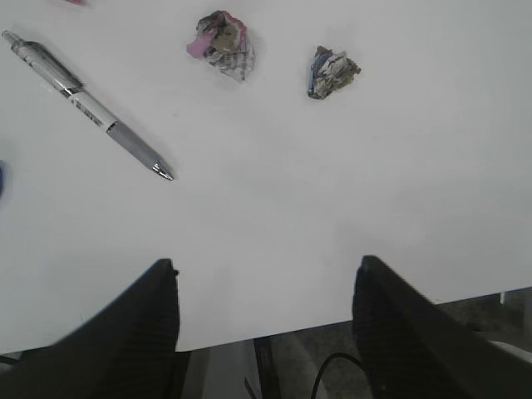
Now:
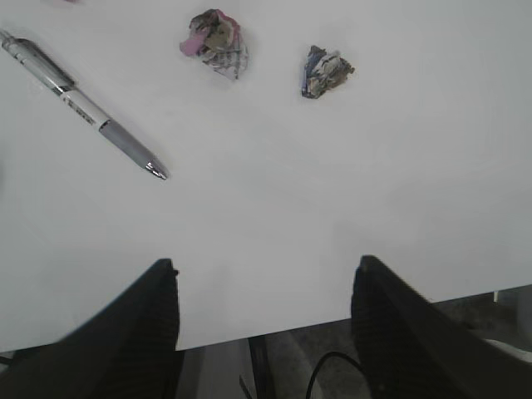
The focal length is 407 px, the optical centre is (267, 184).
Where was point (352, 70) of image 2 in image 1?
[358, 70]
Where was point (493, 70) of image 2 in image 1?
[500, 70]
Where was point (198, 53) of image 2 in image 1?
[205, 55]
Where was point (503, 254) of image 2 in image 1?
[511, 256]
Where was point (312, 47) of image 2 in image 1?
[319, 48]
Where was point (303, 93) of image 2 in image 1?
[310, 94]
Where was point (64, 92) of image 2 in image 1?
[72, 94]
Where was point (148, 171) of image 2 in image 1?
[155, 172]
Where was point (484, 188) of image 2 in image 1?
[491, 189]
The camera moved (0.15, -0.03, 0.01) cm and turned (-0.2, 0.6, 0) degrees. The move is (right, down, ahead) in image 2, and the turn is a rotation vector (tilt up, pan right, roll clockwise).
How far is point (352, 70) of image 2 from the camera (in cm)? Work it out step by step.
In image 1: (358, 70)
Lens distortion: small
Without the rotation = (358, 70) rotated by (0.2, -0.6, 0) degrees = (354, 69)
Shift in x = 354 - 352 = 2 px, too small to triangulate
Depth by eye: about 28.2 cm
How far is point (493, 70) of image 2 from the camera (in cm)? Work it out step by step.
In image 1: (500, 70)
Lens distortion: small
Without the rotation = (500, 70) rotated by (0.2, -0.6, 0) degrees = (495, 69)
Shift in x = 495 - 493 = 2 px, too small to triangulate
Depth by eye: about 29.8 cm
